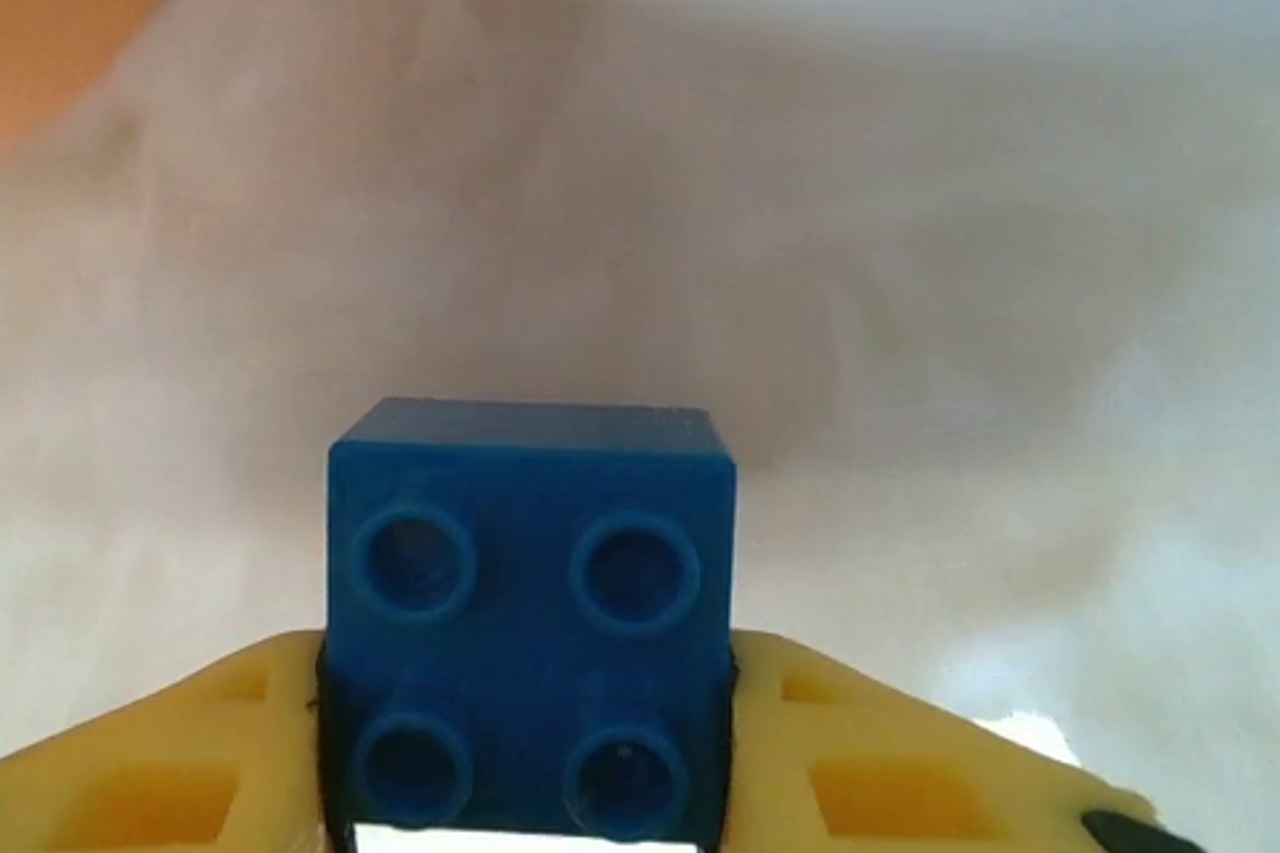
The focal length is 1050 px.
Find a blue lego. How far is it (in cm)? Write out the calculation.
Location: (528, 663)
Endpoints: (329, 615), (726, 630)
Size in the image = √((726 - 329)² + (630 - 615)²) = 397 px
Physical size ≈ 3.0 cm
Depth = focal length × physical size / size in the image = 1050 × 3.0 / 397 = 7.9 cm
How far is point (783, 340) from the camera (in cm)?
11.6
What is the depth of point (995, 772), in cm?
6.6
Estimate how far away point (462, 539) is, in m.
0.076
